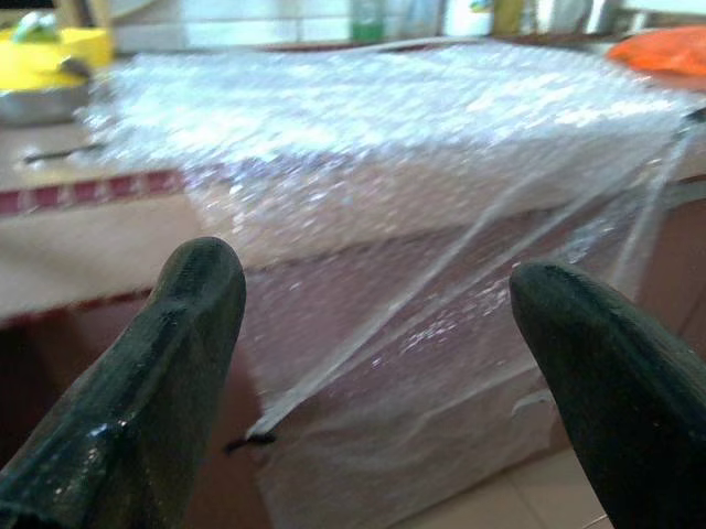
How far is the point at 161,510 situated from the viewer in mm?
64

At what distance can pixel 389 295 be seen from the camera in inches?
14.37

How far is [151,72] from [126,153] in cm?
10.0

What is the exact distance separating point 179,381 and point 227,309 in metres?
0.026

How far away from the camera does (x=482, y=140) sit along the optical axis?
32.8cm

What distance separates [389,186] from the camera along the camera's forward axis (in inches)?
12.32

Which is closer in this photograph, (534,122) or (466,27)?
(534,122)

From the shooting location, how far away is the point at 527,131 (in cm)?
34.0

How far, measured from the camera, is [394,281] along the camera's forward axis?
36.0 centimetres

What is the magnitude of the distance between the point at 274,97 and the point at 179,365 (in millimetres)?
309

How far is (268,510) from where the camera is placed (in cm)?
55.4

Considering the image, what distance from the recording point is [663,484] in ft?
0.198

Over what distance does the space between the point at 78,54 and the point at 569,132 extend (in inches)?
16.78

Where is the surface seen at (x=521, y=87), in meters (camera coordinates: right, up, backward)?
(0.140, 0.148, -0.375)

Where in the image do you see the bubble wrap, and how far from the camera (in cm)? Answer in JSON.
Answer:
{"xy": [387, 165], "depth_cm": 30.6}

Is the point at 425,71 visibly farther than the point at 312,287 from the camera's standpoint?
Yes

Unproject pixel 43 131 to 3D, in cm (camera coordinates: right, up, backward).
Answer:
(-24.4, 10.1, -34.4)
